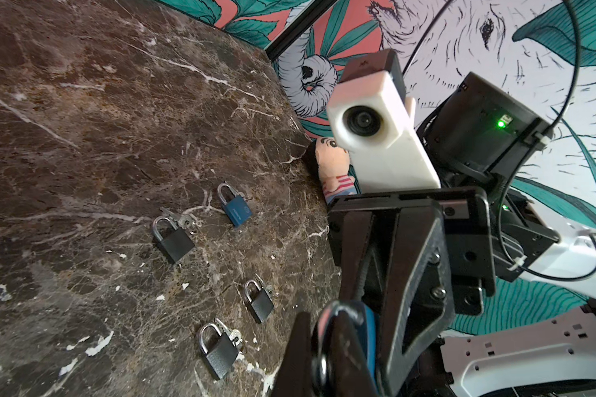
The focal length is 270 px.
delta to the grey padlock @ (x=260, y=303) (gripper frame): Left 78 mm, down 224 mm and forward 192 mm.
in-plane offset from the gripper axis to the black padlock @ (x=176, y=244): Left 161 mm and down 121 mm.
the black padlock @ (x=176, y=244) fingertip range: 272 mm.
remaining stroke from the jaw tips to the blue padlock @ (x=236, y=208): 276 mm.
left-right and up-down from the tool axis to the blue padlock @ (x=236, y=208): Left 121 mm and down 139 mm.
